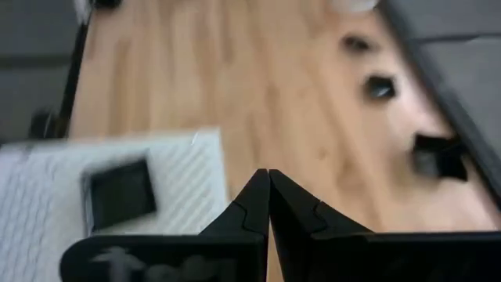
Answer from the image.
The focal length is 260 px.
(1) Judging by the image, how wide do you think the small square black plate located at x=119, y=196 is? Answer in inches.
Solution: 2.5 inches.
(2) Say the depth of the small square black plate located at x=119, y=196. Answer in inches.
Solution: 9.5 inches.
